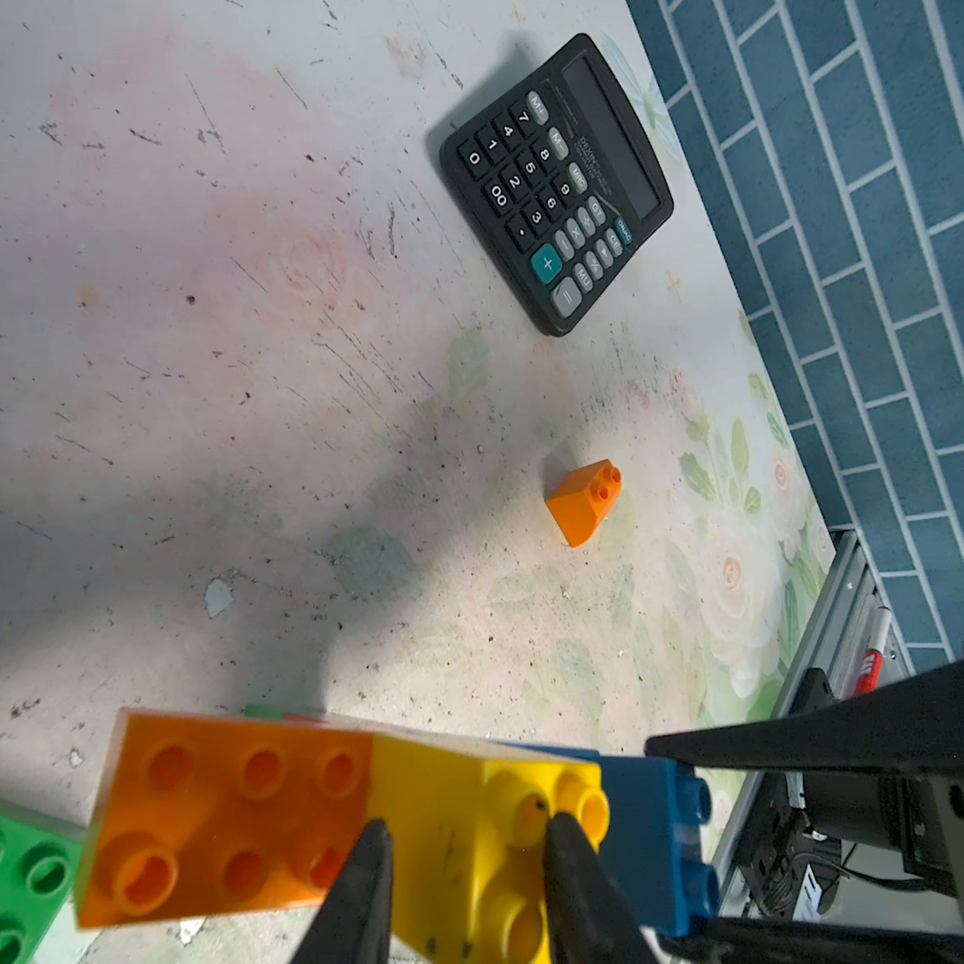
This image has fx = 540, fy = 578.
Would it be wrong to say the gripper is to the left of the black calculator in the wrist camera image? no
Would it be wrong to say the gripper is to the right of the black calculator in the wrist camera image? yes
